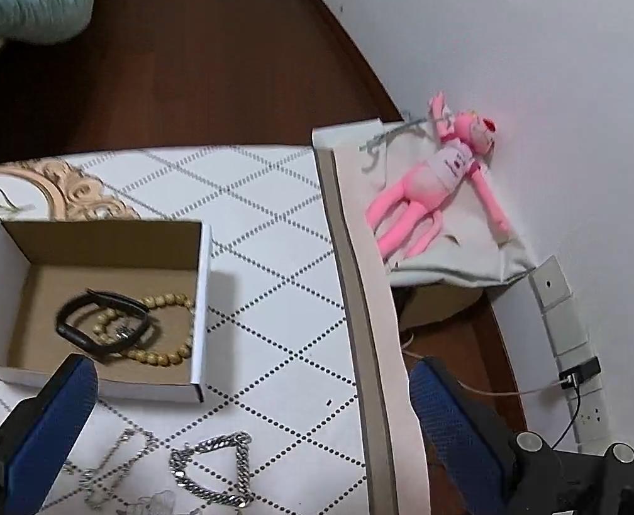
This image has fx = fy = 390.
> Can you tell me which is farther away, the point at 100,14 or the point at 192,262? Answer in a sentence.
The more distant is the point at 100,14.
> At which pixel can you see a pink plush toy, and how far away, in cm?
438,174, 73 cm
